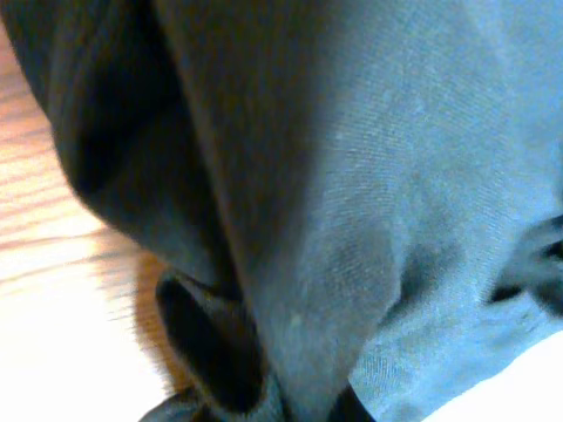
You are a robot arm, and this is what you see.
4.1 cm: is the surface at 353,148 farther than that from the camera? Yes.
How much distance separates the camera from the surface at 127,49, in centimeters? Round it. Roughly 9 cm.
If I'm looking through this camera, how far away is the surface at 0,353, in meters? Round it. Roughly 0.14 m.
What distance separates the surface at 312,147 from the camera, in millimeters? Roughly 90 mm.
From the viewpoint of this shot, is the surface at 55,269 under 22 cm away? Yes.
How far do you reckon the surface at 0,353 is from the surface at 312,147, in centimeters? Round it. Roughly 14 cm.
